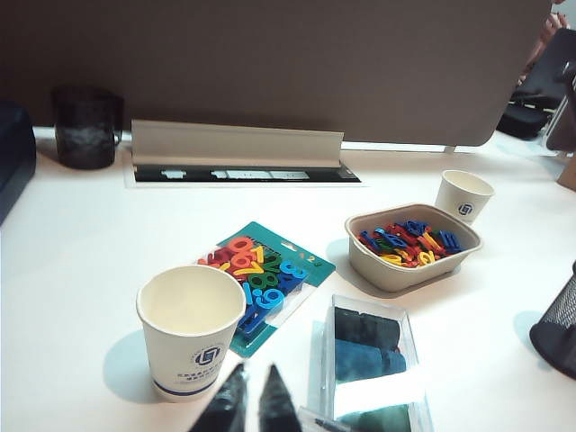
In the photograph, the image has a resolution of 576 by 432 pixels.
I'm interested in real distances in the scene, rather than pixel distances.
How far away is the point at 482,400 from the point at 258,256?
262 millimetres

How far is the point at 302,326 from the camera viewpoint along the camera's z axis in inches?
15.98

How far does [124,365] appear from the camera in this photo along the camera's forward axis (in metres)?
0.331

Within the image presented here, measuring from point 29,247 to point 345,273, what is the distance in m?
0.342

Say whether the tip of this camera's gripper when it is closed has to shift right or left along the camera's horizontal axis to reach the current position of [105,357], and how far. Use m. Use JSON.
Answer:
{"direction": "left", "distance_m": 0.145}

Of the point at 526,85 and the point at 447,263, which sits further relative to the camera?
the point at 526,85

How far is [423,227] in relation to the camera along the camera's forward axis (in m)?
0.563

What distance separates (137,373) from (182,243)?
0.577 feet

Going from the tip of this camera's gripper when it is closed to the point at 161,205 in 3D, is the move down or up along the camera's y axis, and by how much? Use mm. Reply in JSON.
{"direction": "up", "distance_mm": 53}

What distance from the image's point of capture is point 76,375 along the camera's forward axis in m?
0.315

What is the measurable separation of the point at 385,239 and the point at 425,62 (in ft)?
1.415

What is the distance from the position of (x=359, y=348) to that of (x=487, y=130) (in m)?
0.780

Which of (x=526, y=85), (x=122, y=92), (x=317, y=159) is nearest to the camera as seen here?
(x=122, y=92)

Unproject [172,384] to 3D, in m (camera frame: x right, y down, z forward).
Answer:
(-0.090, 0.122, 0.299)

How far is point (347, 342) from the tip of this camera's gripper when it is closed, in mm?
268

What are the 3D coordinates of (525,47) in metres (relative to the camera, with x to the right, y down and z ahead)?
(0.467, -0.346, 0.835)

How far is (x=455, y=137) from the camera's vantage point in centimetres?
92.0

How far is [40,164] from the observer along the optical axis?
1.848 ft

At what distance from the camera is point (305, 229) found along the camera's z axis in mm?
557

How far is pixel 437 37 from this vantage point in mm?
749

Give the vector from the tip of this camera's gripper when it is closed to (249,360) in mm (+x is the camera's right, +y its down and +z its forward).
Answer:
(-31, 88, 264)

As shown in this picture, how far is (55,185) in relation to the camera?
52.5 centimetres

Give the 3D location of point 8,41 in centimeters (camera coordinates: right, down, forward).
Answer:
(-37.2, -22.7, 52.7)

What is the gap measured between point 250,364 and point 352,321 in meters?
0.097

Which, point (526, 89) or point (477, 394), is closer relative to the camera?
point (477, 394)

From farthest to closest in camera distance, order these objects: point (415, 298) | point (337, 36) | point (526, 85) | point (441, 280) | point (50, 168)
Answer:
point (526, 85)
point (337, 36)
point (50, 168)
point (441, 280)
point (415, 298)

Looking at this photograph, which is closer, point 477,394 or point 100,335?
point 100,335
